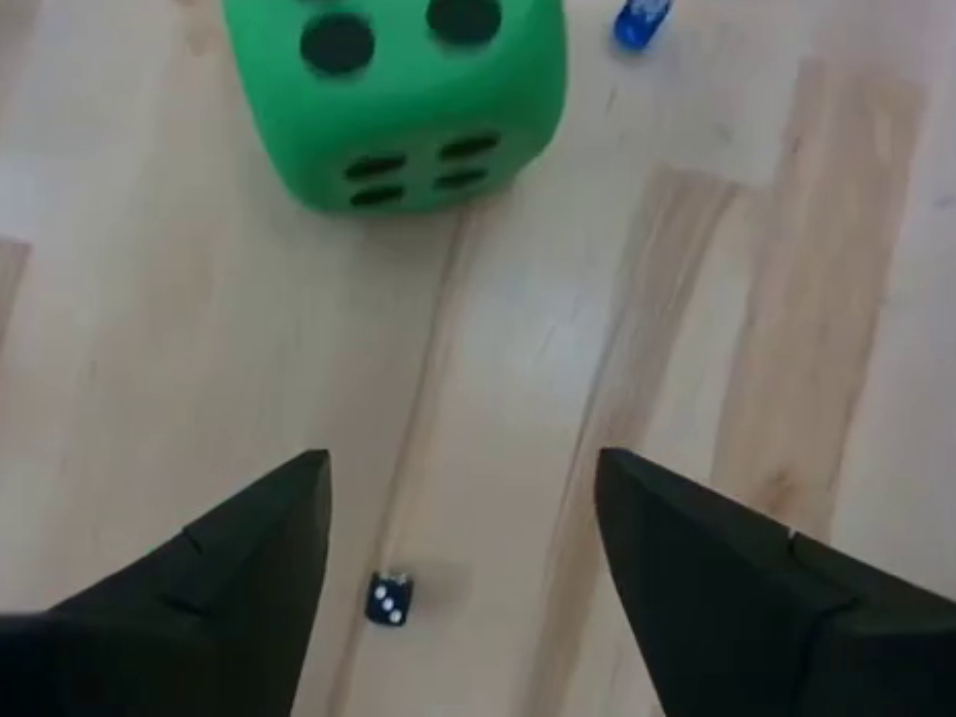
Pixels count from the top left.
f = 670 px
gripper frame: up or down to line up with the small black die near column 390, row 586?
down
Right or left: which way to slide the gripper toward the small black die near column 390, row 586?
left
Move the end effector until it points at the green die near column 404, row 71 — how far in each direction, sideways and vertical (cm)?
left: 1.1 cm, then up: 6.5 cm
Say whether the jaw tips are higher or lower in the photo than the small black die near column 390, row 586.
higher
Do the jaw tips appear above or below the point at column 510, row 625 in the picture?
above
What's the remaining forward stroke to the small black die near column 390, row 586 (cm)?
7.9 cm
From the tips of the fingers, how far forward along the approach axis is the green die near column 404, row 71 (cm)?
6.3 cm
